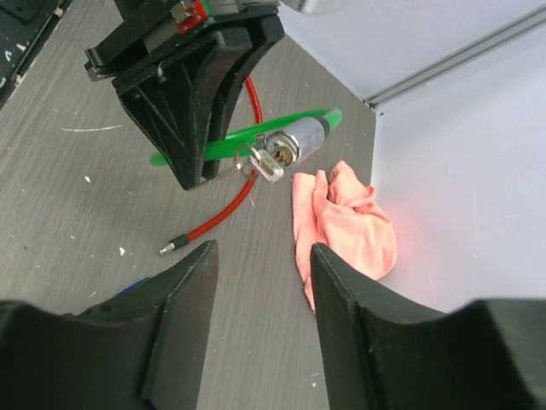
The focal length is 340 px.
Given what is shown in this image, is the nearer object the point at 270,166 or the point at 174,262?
the point at 270,166

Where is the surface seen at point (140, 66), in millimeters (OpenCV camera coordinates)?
(-73, -81, 189)

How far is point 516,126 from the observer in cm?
65.2

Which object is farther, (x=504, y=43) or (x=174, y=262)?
(x=504, y=43)

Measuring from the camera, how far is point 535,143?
615 mm

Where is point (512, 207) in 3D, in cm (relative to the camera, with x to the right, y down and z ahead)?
(44.3, -0.3, 60.3)

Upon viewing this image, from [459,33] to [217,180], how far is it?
2.137 ft

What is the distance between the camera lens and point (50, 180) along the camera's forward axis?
420 millimetres

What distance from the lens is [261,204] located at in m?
0.62

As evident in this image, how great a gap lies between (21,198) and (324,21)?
0.73m

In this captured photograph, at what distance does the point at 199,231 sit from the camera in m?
0.52

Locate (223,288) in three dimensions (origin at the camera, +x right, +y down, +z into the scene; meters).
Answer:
(-0.073, 0.128, 0.540)

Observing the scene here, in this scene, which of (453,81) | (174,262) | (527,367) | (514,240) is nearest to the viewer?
(527,367)

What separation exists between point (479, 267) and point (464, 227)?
3.37 inches

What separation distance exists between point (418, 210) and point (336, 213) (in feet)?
0.76

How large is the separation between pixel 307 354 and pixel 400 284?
0.814ft

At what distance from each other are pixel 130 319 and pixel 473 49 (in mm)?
945

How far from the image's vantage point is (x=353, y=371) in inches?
3.06

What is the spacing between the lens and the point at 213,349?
50.3 cm

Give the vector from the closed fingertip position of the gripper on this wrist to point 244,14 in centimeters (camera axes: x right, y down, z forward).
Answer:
(-1.0, -11.4, 1.6)

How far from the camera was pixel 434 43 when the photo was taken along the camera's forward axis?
0.78m

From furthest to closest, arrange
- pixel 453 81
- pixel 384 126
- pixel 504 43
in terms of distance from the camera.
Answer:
pixel 384 126, pixel 453 81, pixel 504 43

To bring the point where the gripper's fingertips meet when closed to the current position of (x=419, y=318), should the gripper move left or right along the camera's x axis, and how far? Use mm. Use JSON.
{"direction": "right", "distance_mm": 33}

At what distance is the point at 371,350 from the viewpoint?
0.07m

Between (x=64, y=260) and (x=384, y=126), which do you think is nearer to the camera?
(x=64, y=260)

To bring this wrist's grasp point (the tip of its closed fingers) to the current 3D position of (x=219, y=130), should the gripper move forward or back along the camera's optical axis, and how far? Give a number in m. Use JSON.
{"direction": "forward", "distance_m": 0.079}

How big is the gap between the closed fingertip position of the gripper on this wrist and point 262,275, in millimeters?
454
